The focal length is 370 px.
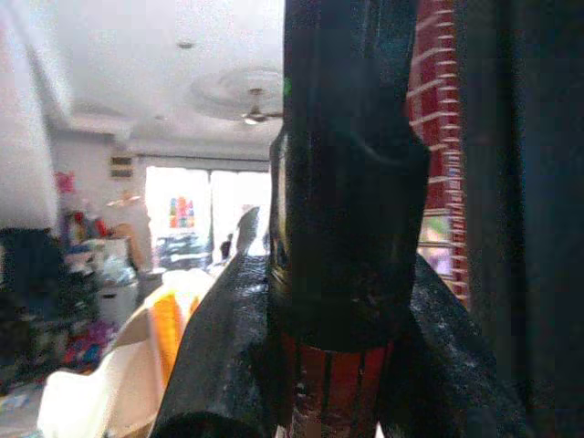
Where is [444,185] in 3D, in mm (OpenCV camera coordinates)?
(244, -56, 609)

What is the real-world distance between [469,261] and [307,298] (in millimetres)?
619

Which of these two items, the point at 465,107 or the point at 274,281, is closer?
the point at 274,281

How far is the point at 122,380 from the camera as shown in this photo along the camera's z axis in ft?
2.808

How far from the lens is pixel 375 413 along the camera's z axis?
6.3 centimetres

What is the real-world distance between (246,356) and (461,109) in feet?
2.104

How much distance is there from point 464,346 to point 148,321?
929mm

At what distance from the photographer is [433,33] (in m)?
0.586

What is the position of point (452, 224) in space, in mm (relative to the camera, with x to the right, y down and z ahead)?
(257, 8, 611)

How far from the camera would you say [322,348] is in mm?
58

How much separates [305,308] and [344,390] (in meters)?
0.017

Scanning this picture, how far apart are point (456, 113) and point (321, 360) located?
624mm

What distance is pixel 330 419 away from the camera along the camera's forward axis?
67 mm

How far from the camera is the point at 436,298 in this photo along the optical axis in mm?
61

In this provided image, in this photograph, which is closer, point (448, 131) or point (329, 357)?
point (329, 357)

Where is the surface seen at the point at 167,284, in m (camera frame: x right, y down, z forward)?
(-0.331, 0.166, 0.958)

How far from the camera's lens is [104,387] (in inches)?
33.62

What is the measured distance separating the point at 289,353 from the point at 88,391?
3.334ft

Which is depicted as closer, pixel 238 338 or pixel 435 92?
pixel 238 338

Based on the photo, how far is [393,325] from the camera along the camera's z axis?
59 mm

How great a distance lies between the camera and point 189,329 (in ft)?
0.204
